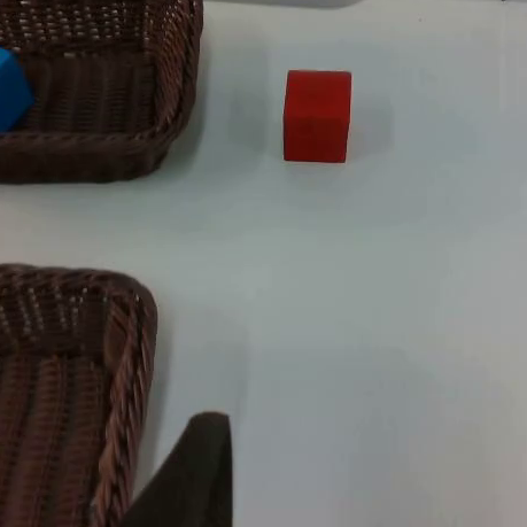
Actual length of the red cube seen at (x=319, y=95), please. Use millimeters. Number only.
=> 67
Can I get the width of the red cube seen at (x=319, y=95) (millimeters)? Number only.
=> 48
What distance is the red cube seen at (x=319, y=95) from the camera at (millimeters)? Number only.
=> 521
